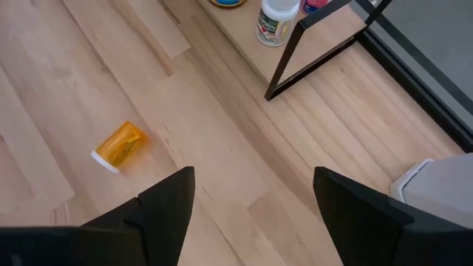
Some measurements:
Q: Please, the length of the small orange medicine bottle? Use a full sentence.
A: End to end, the small orange medicine bottle spans about 6.9 cm.
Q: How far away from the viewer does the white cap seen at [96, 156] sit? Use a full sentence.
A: The camera is separated from the white cap seen at [96, 156] by 31.6 cm.
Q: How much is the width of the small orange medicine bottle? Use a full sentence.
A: To fit around the small orange medicine bottle, the fingers should spread 3.8 cm.
